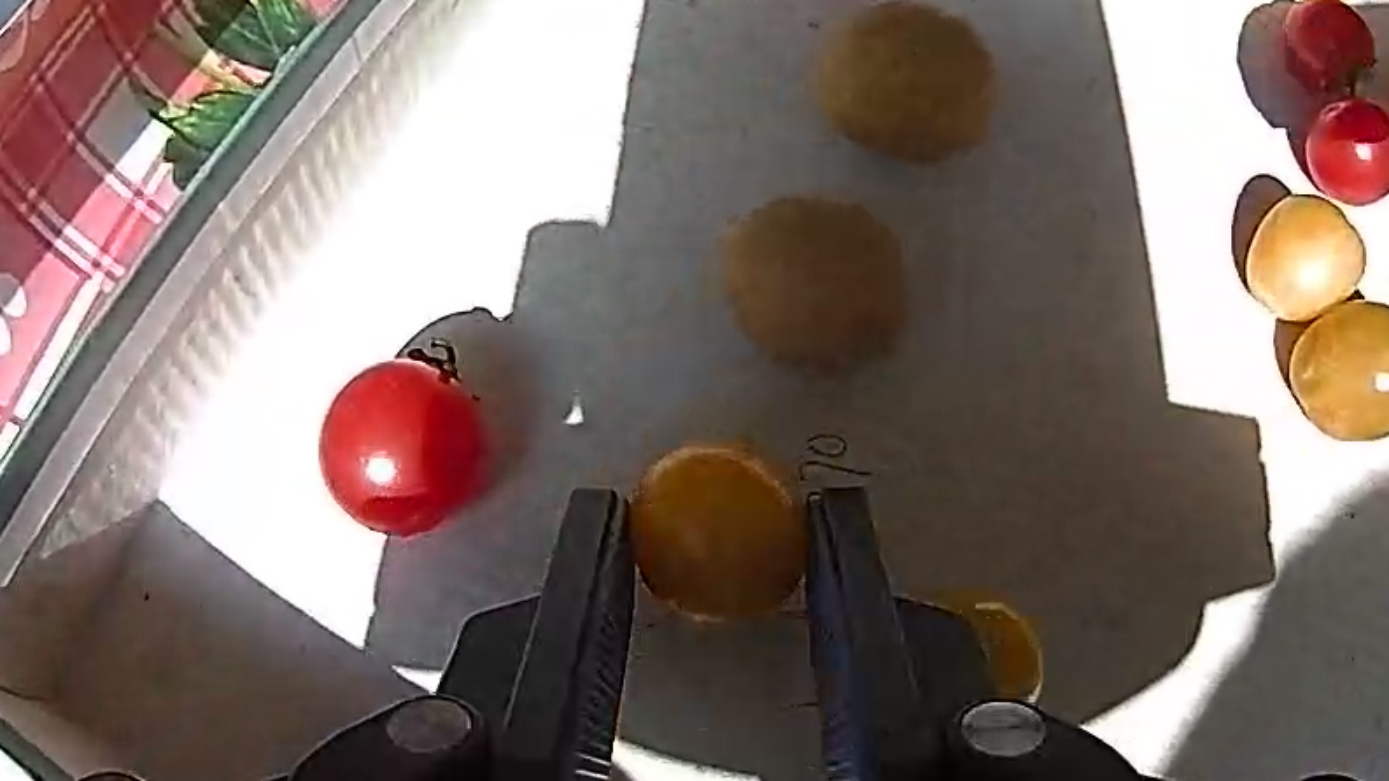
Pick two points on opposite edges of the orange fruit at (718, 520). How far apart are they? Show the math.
True size ≈ 2.0 cm
Opposite edges: (718, 443), (718, 620)
Size in the image = 620 - 443 = 177 px
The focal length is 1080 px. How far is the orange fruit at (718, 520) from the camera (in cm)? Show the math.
Depth = focal length * true size / size in the image = 1080 * 2.0 / 177 = 12.2 cm
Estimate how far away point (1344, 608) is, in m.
0.14
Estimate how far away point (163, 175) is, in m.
0.15
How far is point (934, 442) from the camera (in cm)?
14.8
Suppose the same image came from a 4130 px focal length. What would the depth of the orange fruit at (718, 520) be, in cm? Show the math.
Depth = focal length * true size / size in the image = 4130 * 2.0 / 177 = 46.7 cm
